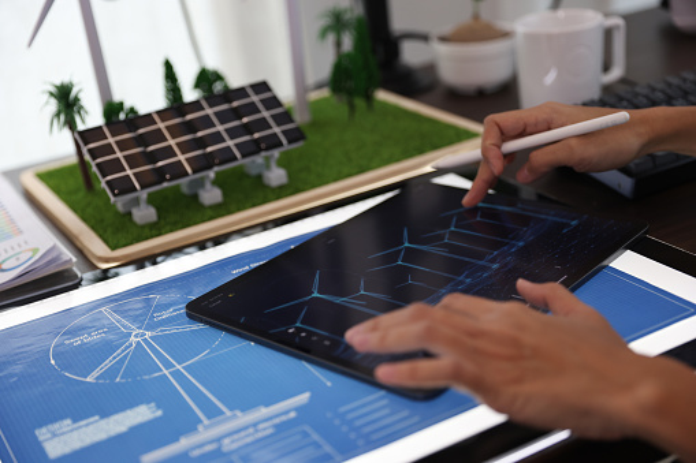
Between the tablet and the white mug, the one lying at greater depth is the white mug.
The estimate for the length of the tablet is 29.7 cm.
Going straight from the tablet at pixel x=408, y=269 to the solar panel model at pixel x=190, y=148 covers 21.5 cm.
